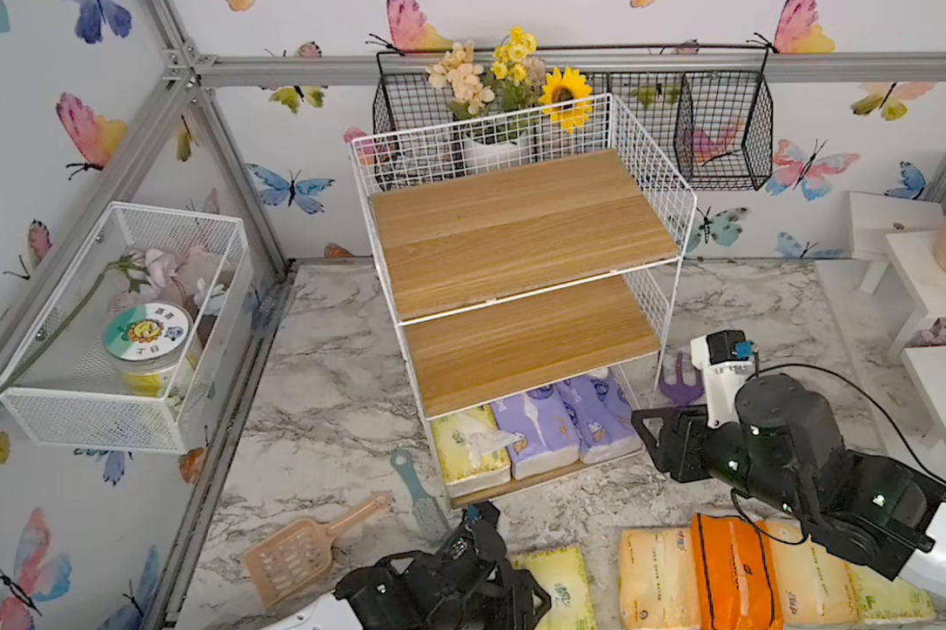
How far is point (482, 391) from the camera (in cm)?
76.3
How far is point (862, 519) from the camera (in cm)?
49.2
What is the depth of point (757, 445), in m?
0.536
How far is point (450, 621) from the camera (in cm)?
66.7
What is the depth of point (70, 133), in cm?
77.1
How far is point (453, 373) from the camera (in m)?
0.779
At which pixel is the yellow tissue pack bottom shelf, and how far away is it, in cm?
(472, 444), 90.9 cm
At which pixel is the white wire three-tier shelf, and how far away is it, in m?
(535, 251), 0.669 m
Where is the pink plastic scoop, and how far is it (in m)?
(299, 556), 0.888 m
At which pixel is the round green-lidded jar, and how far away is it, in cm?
(146, 340), 65.9 cm
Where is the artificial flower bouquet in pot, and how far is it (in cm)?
(499, 95), 86.5 cm
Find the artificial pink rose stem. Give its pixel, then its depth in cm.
(194, 276), 80.0 cm
